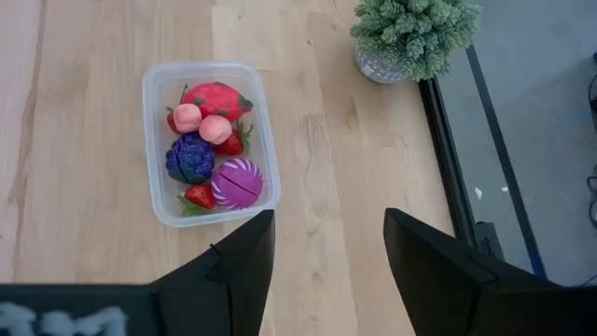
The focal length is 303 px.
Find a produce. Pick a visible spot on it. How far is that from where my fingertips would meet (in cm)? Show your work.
Where the fingertips would meet: pixel (329, 222), depth ≈ 10.9 cm
Produce: pixel (213, 140), depth ≈ 31.0 cm
Forward = object depth − fingertip depth = 31.0 − 10.9 = 20.1 cm
Right of the fingertips ≈ -9.9 cm
Down from the fingertips ≈ -4.9 cm
Total distance = √(forward² + right² + down²) = √(20.1² + (-9.9)² + (-4.9)²) = 22.9 cm
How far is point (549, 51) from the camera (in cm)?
193.3
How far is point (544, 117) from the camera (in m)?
1.745
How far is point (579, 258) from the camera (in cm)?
150.9
